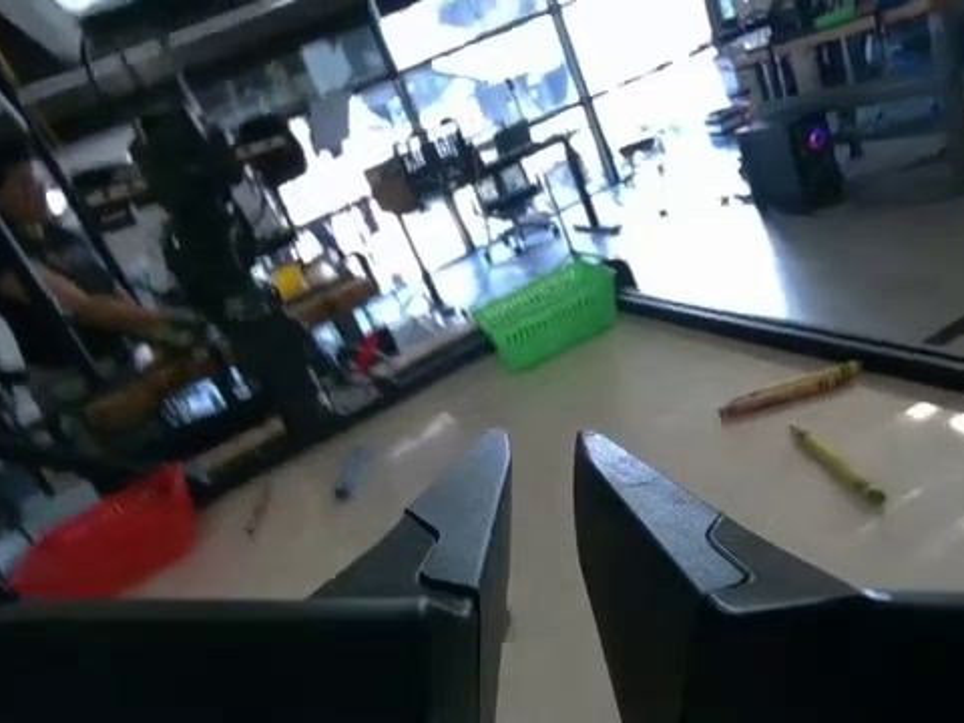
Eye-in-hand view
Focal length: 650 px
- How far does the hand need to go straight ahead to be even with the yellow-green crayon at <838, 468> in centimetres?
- 22.2 cm
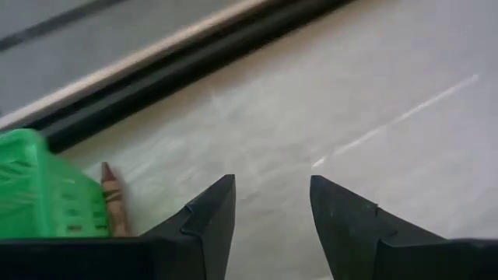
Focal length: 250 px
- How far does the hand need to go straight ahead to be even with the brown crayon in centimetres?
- 3.5 cm
